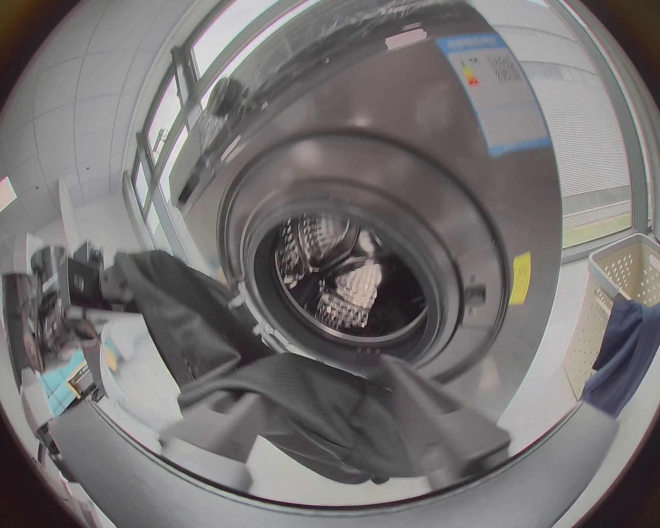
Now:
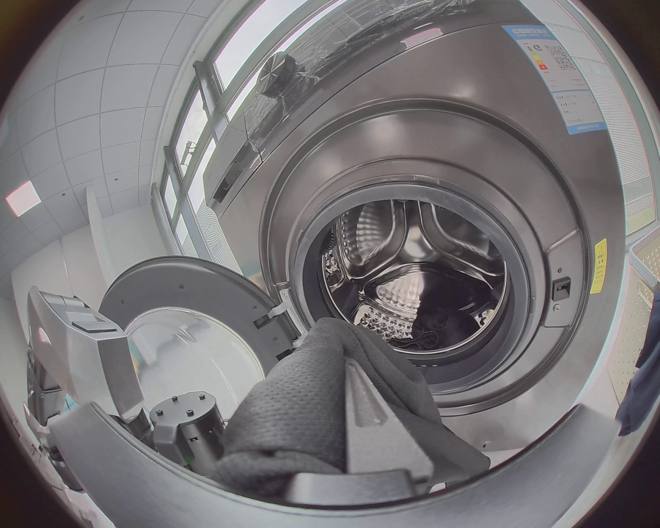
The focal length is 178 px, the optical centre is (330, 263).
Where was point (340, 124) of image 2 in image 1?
[274, 147]
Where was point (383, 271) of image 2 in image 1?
[340, 264]
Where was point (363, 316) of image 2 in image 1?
[322, 305]
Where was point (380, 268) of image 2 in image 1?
[338, 261]
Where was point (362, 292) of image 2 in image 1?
[322, 282]
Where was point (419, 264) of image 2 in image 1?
[372, 259]
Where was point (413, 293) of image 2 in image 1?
[368, 283]
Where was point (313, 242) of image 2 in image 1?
[260, 245]
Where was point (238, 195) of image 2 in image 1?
[198, 200]
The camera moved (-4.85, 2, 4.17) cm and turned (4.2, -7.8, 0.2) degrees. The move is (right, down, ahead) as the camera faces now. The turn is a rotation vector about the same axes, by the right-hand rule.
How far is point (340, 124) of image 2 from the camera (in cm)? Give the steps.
Same point in image 1: (274, 147)
Lens distortion: too large to triangulate
Depth by eye: about 14.8 cm
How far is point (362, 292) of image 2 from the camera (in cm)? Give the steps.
Same point in image 1: (322, 282)
Lens distortion: small
With the camera's turn undone = (322, 282) rotated by (-4.2, 7.8, -0.2) degrees = (346, 295)
Disparity in x = 346 - 362 = -16 px
Pixels from centre = 346 - 330 = 16 px
Depth = (focal length * move right - pixels from centre * move ahead) / disparity = (178 * (-4.85) - 16 * 4.17) / (-16) = (-863.3 - 66.72) / (-16) = -930.02 / (-16) = 58.1 cm
